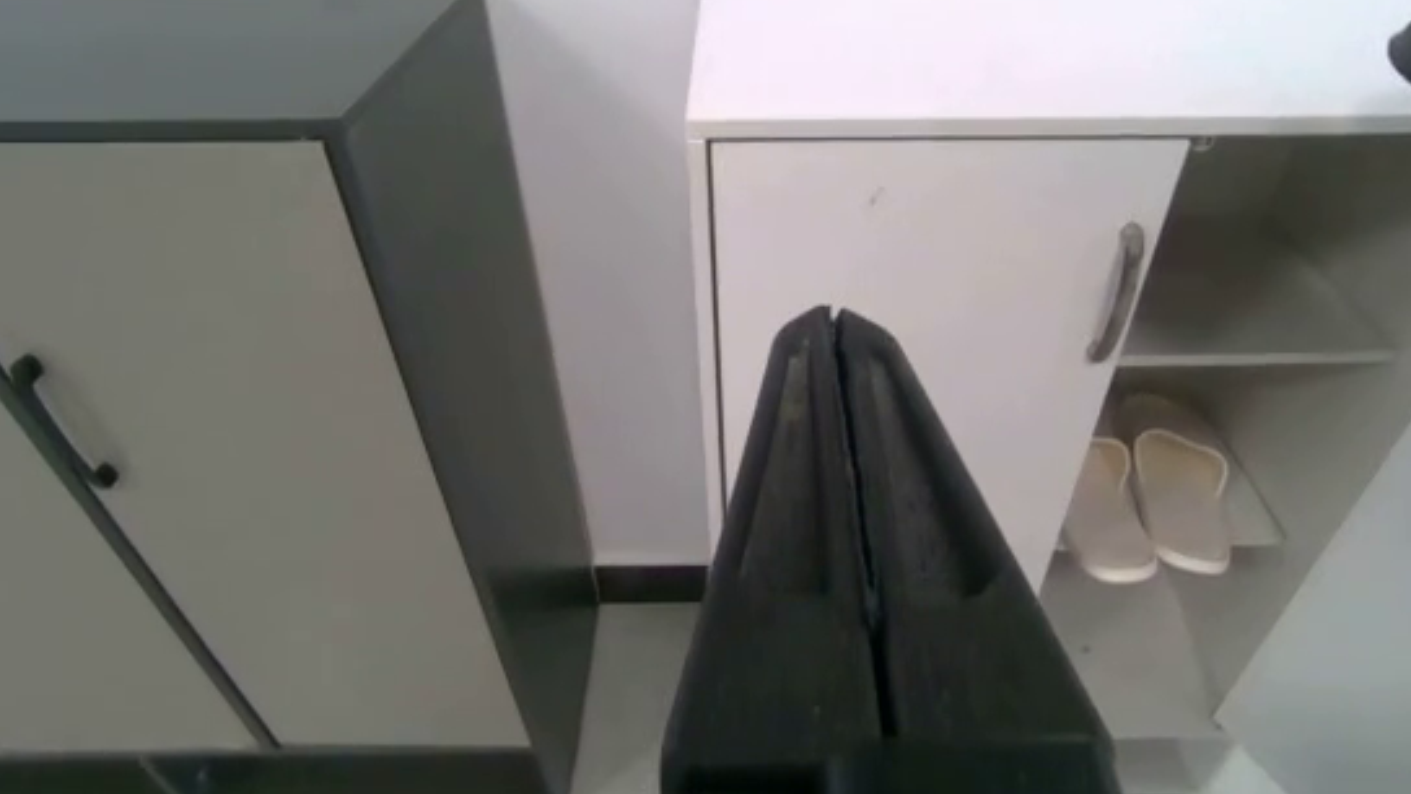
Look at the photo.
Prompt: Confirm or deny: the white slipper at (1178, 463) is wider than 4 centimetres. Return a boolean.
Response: true

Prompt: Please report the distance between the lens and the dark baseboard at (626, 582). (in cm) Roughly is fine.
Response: 109 centimetres

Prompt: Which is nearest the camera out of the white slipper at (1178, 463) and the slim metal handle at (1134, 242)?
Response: the slim metal handle

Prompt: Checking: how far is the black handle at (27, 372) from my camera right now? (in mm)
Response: 512 millimetres

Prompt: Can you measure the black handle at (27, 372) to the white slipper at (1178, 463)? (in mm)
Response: 864 millimetres

